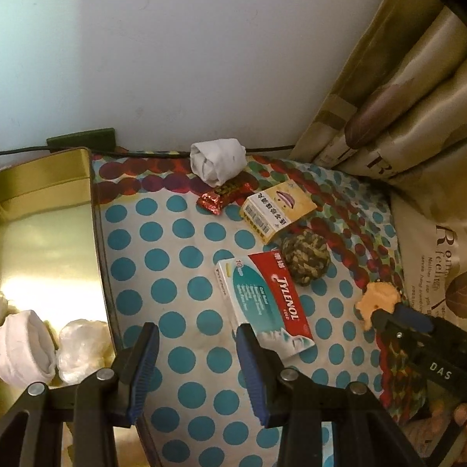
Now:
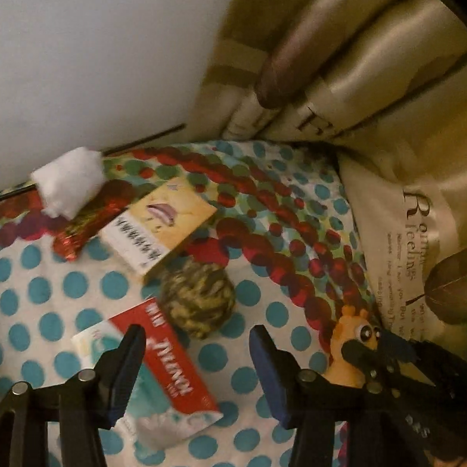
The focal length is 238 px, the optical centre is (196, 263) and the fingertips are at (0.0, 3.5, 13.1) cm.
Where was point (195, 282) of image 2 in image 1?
[312, 240]
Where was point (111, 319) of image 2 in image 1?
[249, 255]
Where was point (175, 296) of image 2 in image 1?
[299, 246]
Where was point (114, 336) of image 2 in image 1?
[253, 267]
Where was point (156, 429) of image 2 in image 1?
[272, 343]
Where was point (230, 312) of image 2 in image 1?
[323, 271]
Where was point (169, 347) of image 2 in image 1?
[286, 284]
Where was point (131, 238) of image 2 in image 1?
[268, 207]
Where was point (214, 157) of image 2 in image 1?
[309, 174]
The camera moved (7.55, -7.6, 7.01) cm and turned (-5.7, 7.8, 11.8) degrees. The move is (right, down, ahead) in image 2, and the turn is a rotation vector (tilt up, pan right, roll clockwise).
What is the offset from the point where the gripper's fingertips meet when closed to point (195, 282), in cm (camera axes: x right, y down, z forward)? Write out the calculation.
In image 1: (312, 240)
Lens distortion: large, but it has little effect on this depth
Without the rotation = (312, 240) rotated by (5.7, -7.8, -11.8) degrees = (267, 198)
Parallax in y = 198 - 282 = -84 px
Pixels from centre = 198 - 263 = -65 px
Depth = (focal length * move down - pixels from centre * move ahead) / parallax = (238 * (-7.6) - (-65) * 7.01) / (-84) = (-1808.8 - (-455.65)) / (-84) = -1353.15 / (-84) = 16.1 cm
Right of the camera = (x - centre x) * depth / focal length = (195 - 196) * 16.1 / 238 = -0.1 cm
Down from the camera = (y - centre y) * depth / focal length = (282 - 263) * 16.1 / 238 = 1.3 cm
From the fingertips = (right, down, depth) - fingertips = (-0.1, 1.3, 16.1) - (0.0, 3.5, 13.1) = (-0.1, -2.2, 3.0) cm
If I closed now, would that point be between the fingertips? no
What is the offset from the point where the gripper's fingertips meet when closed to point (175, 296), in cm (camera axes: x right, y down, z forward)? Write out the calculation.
In image 1: (299, 246)
Lens distortion: small
Without the rotation = (299, 246) rotated by (5.7, -7.8, -11.8) degrees = (256, 206)
Parallax in y = 206 - 296 = -90 px
Pixels from centre = 206 - 263 = -57 px
Depth = (focal length * move down - pixels from centre * move ahead) / parallax = (238 * (-7.6) - (-57) * 7.01) / (-90) = (-1808.8 - (-399.57)) / (-90) = -1409.23 / (-90) = 15.7 cm
Right of the camera = (x - centre x) * depth / focal length = (175 - 196) * 15.7 / 238 = -1.4 cm
Down from the camera = (y - centre y) * depth / focal length = (296 - 263) * 15.7 / 238 = 2.2 cm
From the fingertips = (right, down, depth) - fingertips = (-1.4, 2.2, 15.7) - (0.0, 3.5, 13.1) = (-1.4, -1.3, 2.6) cm
If I closed now, would that point be between the fingertips? no
